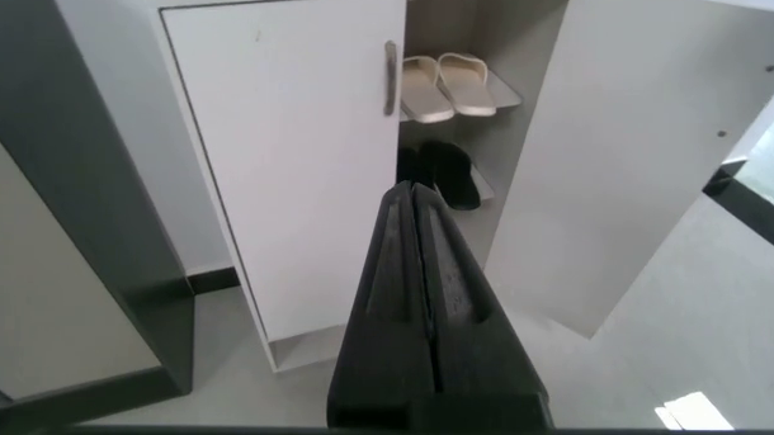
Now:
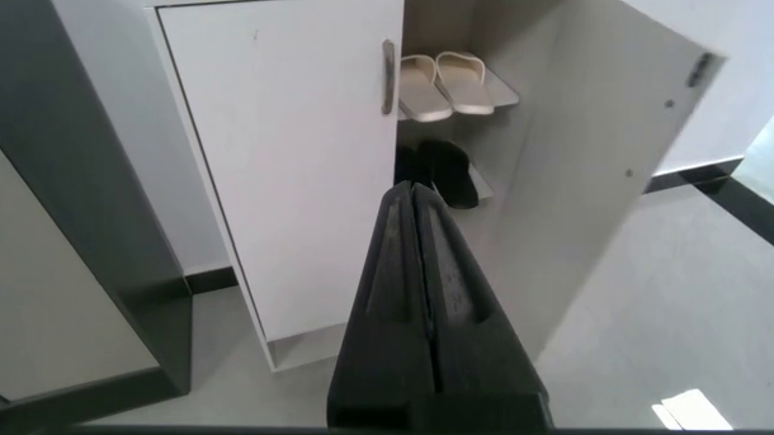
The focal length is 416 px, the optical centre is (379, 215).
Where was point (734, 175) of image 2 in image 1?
[737, 177]
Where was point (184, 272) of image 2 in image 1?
[186, 272]
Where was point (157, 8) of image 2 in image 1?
[161, 9]
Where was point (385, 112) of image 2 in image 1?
[386, 112]
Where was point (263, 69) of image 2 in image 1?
[265, 70]
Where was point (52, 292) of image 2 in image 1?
[55, 291]
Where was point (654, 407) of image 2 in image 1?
[656, 410]
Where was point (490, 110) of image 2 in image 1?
[492, 112]
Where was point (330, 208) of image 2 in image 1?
[332, 209]
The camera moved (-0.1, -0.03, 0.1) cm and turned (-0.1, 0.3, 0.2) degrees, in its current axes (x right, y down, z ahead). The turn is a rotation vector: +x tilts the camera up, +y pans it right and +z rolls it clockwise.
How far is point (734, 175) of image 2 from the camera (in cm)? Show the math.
Same point in image 1: (737, 177)
Lens distortion: small
With the camera's turn undone = (737, 177) rotated by (0.1, -0.3, -0.2) degrees = (733, 175)
Parallax in x = 733 − 734 = -1 px, too small to triangulate
Depth ≈ 132.9 cm
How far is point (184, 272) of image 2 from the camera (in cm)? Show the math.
Same point in image 1: (186, 272)
Lens distortion: small
With the camera's turn undone = (186, 272) rotated by (0.1, -0.3, -0.2) degrees = (184, 272)
Parallax in x = 184 − 184 = 0 px, too small to triangulate
Depth ≈ 93.0 cm
